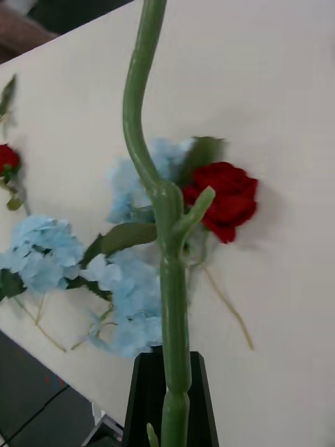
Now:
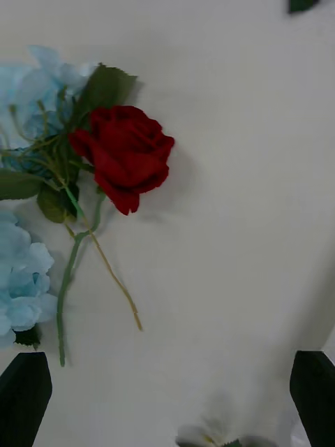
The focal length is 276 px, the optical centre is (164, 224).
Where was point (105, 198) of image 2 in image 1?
[209, 234]
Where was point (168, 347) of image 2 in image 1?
[280, 364]
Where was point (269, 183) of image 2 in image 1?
out of view
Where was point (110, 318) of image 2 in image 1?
[224, 337]
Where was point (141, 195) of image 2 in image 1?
[236, 227]
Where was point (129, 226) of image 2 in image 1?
[231, 255]
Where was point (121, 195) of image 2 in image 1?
[221, 229]
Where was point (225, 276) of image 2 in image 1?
[326, 292]
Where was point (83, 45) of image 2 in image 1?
[182, 126]
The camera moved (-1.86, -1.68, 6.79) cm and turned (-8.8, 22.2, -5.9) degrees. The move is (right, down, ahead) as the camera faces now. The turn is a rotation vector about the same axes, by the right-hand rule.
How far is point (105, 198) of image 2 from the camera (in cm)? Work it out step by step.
Same point in image 1: (209, 234)
Lens distortion: small
Without the rotation = (209, 234) rotated by (8.8, -22.2, 5.9) degrees = (101, 190)
Shift in y = 190 - 198 = -8 px, too small to triangulate
Estimated depth ≈ 29.8 cm
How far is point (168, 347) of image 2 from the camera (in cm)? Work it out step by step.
Same point in image 1: (280, 364)
Lens distortion: small
Without the rotation = (280, 364) rotated by (8.8, -22.2, 5.9) degrees = (153, 311)
Shift in y = 311 - 347 = -36 px
Pixels from centre = 311 - 224 = 87 px
Depth = (focal length * move down - pixels from centre * move ahead) / shift = (276 * (-1.68) - 87 * 6.79) / (-36) = (-463.68 - 590.73) / (-36) = -1054.41 / (-36) = 29.3 cm
